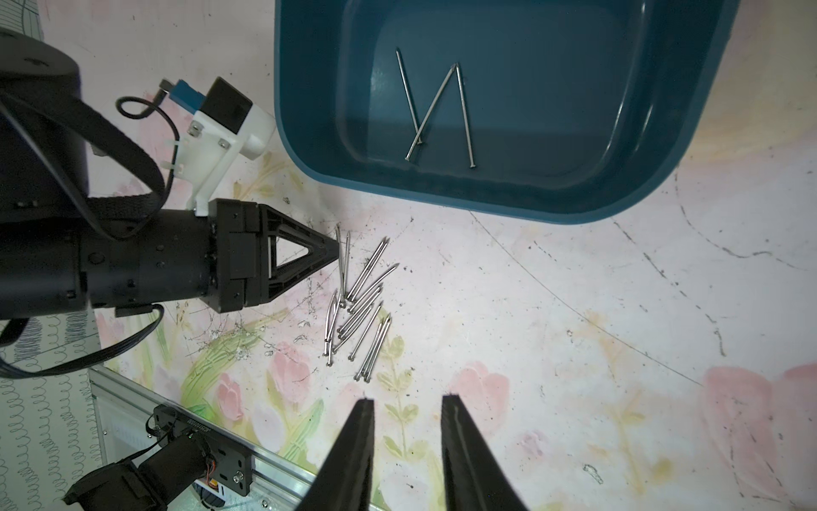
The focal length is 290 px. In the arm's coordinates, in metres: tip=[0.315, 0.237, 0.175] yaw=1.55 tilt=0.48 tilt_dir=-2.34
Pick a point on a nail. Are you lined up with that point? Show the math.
Nail: pixel (455, 64)
Going straight down, the gripper lands at: (473, 286)
Error right in the picture ≈ -0.018 m
Error up in the picture ≈ 0.162 m
Picture right, in the arm's axes = (cos(yaw), sin(yaw)) = (cos(1.55), sin(1.55)) = (0.021, 1.000)
Picture up, in the arm's axes = (-sin(yaw), cos(yaw)) = (-1.000, 0.021)
Move = error right × picture right + error up × picture up = -0.018 × (0.021, 1.000) + 0.162 × (-1.000, 0.021) = (-0.162, -0.015) m
Target = tip + move = (0.315, 0.237) + (-0.162, -0.015) = (0.153, 0.222) m
Distance to move = √((-0.162)² + (-0.015)²) = 0.163 m
Lined up (within 0.02 m)? 0.163 ≥ 0.02, so no
